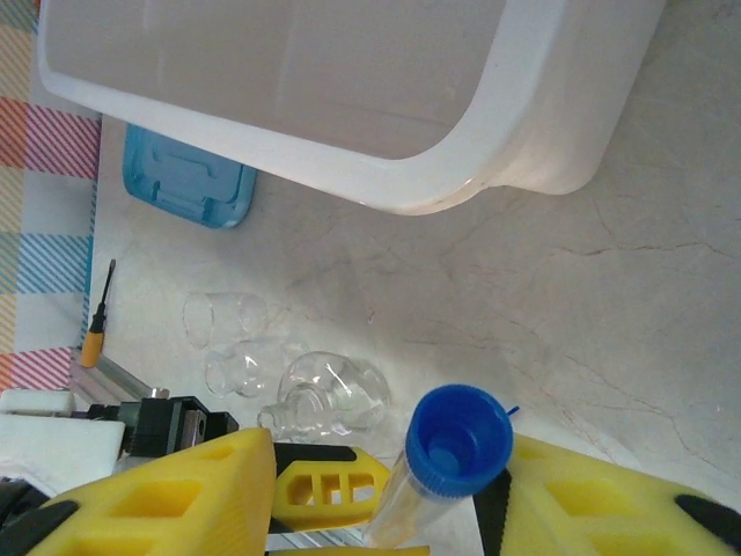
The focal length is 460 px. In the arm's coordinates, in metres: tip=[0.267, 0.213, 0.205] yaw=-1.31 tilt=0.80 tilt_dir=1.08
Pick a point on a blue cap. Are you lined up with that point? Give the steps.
Blue cap: pixel (459, 440)
Where the gripper would land if it went straight down: (584, 355)
Gap right in the image ≈ 0.024 m (measured parallel to the ground, though from here the point appears left of the landing spot)
Gap up in the image ≈ 0.008 m (measured parallel to the ground, though from here the point appears below the landing spot)
Image right, in the arm's axes = (cos(yaw), sin(yaw)) = (cos(-1.31), sin(-1.31)) = (0.258, -0.966)
Image up, in the arm's axes = (-sin(yaw), cos(yaw)) = (0.966, 0.258)
Move = gap right * image right + gap up * image up = 0.024 * (0.258, -0.966) + 0.008 * (0.966, 0.258) = (0.014, -0.021) m
Goal = tip + move = (0.267, 0.213) + (0.014, -0.021) = (0.281, 0.192) m
Distance to move = sqrt(0.014^2 + (-0.021)^2) = 0.025 m
Lined up (within 0.02 m)? 0.025 >= 0.02, so no
